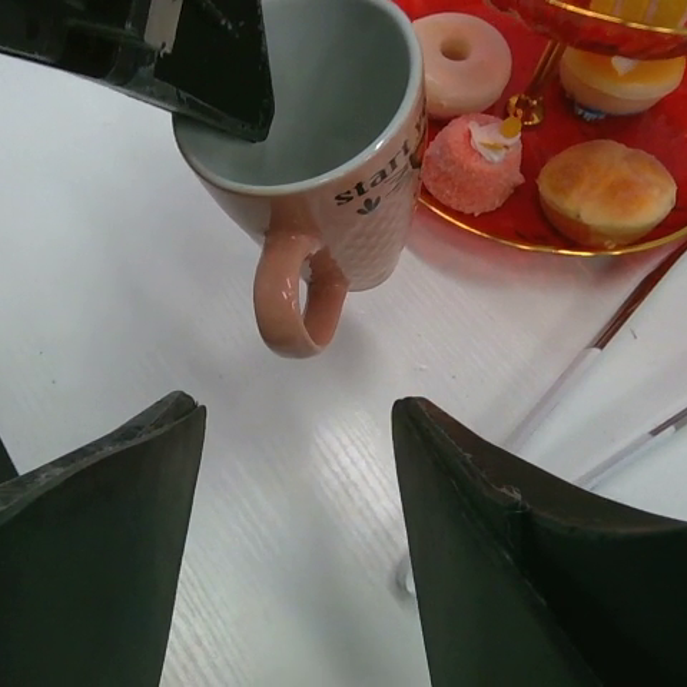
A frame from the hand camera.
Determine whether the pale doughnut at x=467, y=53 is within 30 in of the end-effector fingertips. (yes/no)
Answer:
Yes
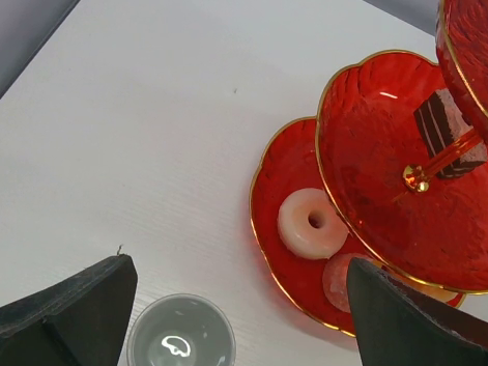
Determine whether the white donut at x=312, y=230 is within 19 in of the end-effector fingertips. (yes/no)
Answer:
Yes
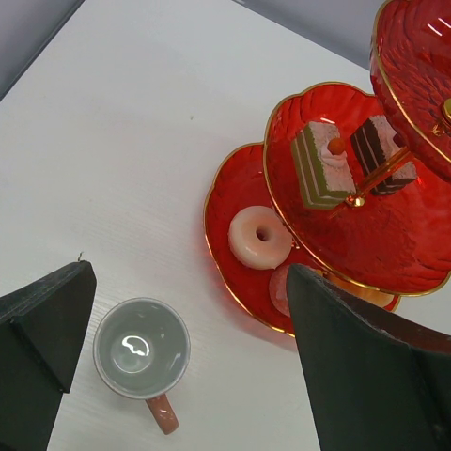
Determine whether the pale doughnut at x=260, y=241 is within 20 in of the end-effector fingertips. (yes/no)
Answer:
Yes
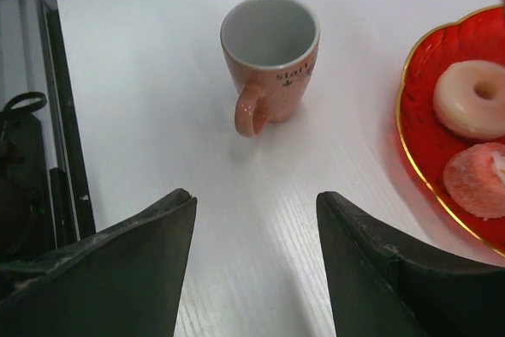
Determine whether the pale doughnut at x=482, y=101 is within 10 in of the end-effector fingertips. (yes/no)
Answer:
Yes
